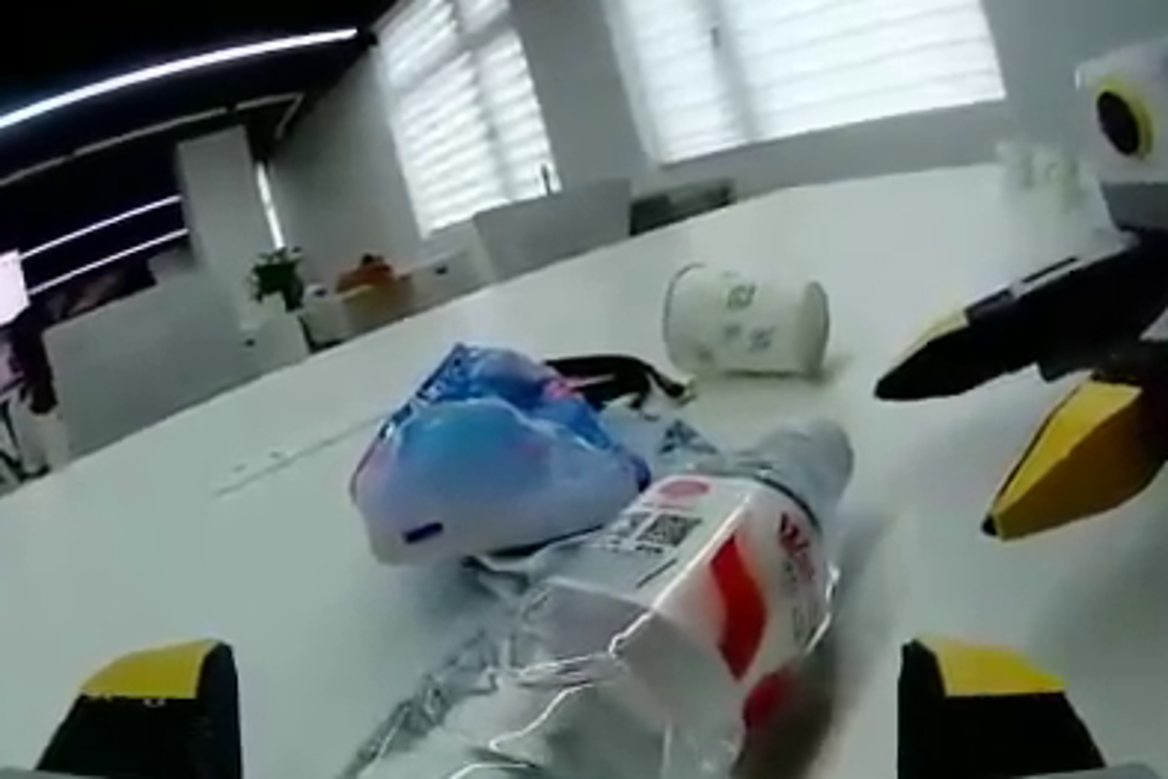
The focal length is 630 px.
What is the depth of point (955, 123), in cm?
183.2
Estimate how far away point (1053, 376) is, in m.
0.201
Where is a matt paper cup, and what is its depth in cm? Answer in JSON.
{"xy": [744, 319], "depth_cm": 34.9}
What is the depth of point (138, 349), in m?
1.133
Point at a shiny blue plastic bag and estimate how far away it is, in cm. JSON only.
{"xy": [485, 462], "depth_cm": 21.3}
